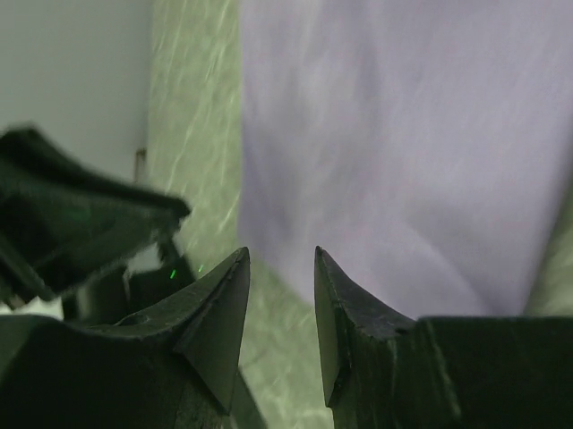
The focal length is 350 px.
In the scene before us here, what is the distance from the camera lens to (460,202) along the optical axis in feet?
0.516

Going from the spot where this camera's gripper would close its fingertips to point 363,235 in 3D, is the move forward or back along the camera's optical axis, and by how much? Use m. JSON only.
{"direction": "forward", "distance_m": 0.060}

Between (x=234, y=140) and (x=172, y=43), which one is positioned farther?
(x=172, y=43)

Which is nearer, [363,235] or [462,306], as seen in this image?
[462,306]

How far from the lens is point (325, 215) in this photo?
0.778 feet

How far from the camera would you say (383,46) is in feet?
0.592

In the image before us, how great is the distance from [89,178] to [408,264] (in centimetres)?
20.1

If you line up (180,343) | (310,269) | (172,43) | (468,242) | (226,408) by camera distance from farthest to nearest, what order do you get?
1. (172,43)
2. (310,269)
3. (468,242)
4. (226,408)
5. (180,343)

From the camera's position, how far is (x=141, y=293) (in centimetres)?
46.8

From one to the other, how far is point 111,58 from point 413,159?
21.74 inches

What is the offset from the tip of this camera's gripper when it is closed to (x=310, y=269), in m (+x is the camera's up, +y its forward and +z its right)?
(-0.023, 0.110, 0.017)

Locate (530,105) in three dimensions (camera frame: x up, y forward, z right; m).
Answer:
(0.040, 0.130, 0.088)

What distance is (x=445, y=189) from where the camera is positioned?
163mm

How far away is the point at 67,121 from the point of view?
575 millimetres

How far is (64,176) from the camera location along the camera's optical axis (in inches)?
8.71

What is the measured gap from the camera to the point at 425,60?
0.162m

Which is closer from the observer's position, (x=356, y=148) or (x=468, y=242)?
(x=468, y=242)

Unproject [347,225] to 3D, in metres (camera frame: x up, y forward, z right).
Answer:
(-0.008, 0.221, 0.034)

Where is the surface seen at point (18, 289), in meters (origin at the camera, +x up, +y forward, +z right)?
(-0.043, 0.195, -0.155)

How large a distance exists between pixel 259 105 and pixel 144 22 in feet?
1.253

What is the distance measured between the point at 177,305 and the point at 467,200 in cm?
12.8

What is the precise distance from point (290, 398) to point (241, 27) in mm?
326

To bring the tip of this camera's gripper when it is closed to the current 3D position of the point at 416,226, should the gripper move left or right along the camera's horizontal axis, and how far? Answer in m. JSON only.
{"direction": "right", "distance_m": 0.068}

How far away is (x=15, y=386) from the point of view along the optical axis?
32 mm

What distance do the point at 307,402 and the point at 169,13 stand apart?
1.522 feet

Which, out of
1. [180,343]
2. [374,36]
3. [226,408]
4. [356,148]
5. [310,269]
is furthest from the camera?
[310,269]

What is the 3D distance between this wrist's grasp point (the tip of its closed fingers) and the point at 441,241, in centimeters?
7.8
